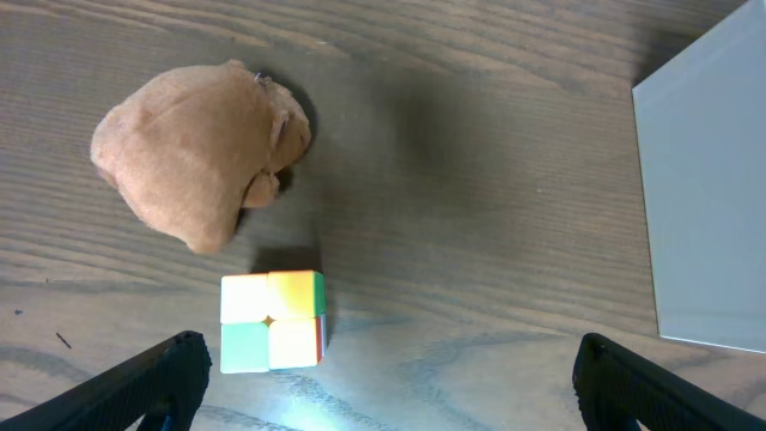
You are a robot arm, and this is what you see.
In this wrist photo, which way must the brown plush toy at pixel (x=195, y=143) be shifted sideways to sit at the horizontal centre?

right

Determine whether the gripper fingers lie to the left or right of the small coloured puzzle cube at pixel (x=272, y=303) in image coordinates.

right

Does the brown plush toy at pixel (x=195, y=143) need to move down or up in the image so that it reaches the small coloured puzzle cube at pixel (x=272, y=303)?

down

